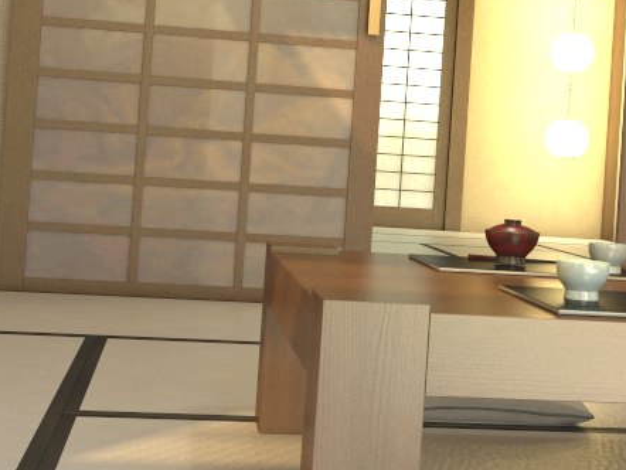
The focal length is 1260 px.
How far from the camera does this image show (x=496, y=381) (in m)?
1.53

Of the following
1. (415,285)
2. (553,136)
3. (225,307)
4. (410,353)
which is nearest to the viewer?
(410,353)

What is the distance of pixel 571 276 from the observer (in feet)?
5.58

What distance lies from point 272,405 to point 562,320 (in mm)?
956

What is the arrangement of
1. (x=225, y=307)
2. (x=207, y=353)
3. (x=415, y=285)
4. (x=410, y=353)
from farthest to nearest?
1. (x=225, y=307)
2. (x=207, y=353)
3. (x=415, y=285)
4. (x=410, y=353)

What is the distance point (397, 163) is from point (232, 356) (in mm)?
7519

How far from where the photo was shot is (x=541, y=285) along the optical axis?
6.52 feet

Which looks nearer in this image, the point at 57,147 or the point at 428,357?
the point at 428,357

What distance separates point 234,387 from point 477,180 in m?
8.11

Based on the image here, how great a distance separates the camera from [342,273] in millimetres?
1977

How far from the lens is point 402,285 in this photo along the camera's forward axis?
1.85 meters

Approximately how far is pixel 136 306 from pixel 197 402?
159 centimetres

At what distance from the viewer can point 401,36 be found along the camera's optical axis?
1062cm

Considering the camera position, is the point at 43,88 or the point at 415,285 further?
the point at 43,88

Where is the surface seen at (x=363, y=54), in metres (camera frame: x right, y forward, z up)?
(0.18, 4.54, 0.66)

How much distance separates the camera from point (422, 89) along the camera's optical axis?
35.0 ft

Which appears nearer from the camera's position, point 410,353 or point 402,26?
point 410,353

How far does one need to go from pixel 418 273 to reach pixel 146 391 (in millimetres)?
897

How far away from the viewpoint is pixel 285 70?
4.53m

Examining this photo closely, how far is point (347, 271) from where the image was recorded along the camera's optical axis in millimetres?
2035

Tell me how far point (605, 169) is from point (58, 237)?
7258 mm

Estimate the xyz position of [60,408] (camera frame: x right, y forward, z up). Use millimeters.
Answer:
(-491, 2512, -336)

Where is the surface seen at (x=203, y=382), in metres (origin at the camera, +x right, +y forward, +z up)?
(-0.24, 2.87, -0.33)
